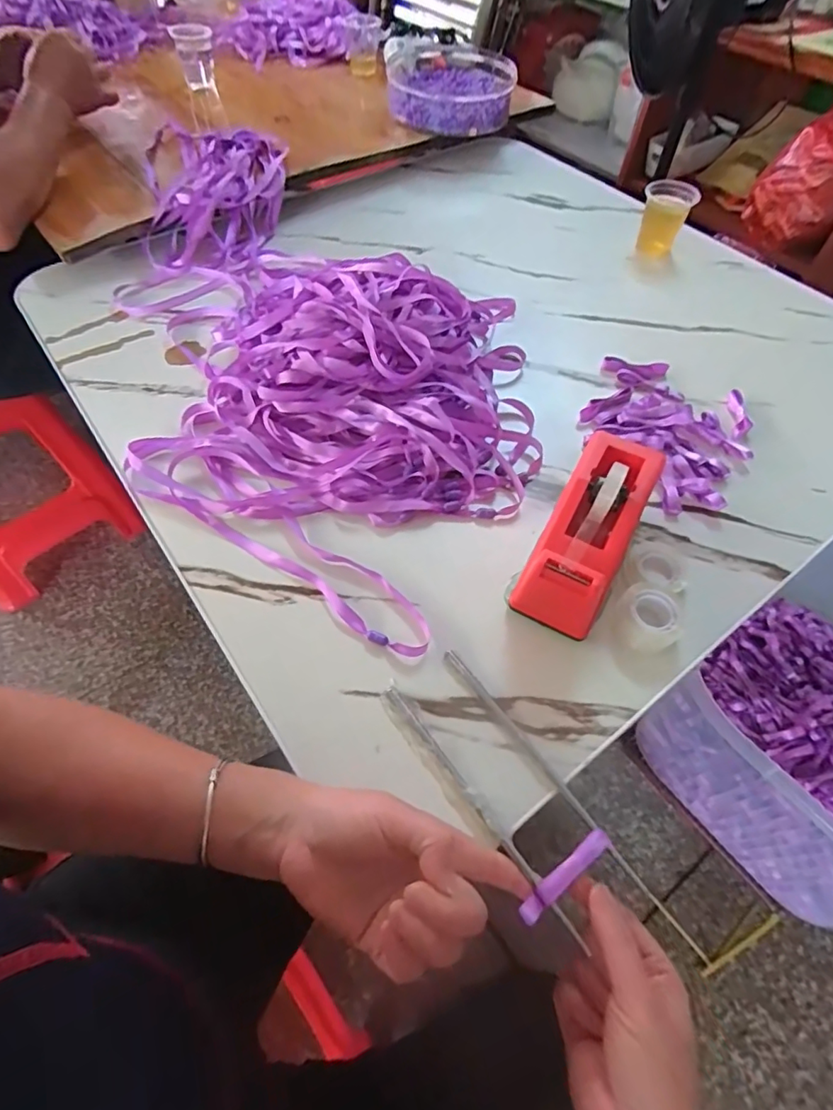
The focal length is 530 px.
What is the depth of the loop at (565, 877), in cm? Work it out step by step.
Edge pixels: (605, 834), (521, 918)
Actual size: about 6.8 cm
Apparent size = sqrt((605 - 521)^2 + (918 - 834)^2) = 119 px
Depth = focal length * actual size / apparent size = 530 * 6.8 / 119 = 30.3 cm
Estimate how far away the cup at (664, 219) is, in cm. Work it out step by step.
Edge pixels: (674, 179), (661, 259)
Actual size: about 10.4 cm
Apparent size = sqrt((674 - 661)^2 + (259 - 179)^2) = 81 px
Depth = focal length * actual size / apparent size = 530 * 10.4 / 81 = 68.0 cm
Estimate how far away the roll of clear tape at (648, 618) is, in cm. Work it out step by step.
Edge pixels: (641, 583), (642, 653)
Actual size: about 5.1 cm
Apparent size = sqrt((642 - 641)^2 + (653 - 583)^2) = 70 px
Depth = focal length * actual size / apparent size = 530 * 5.1 / 70 = 38.6 cm
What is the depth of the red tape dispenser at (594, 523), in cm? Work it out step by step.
Edge pixels: (636, 443), (544, 626)
Actual size: about 15.6 cm
Apparent size = sqrt((636 - 544)^2 + (626 - 443)^2) = 205 px
Depth = focal length * actual size / apparent size = 530 * 15.6 / 205 = 40.3 cm
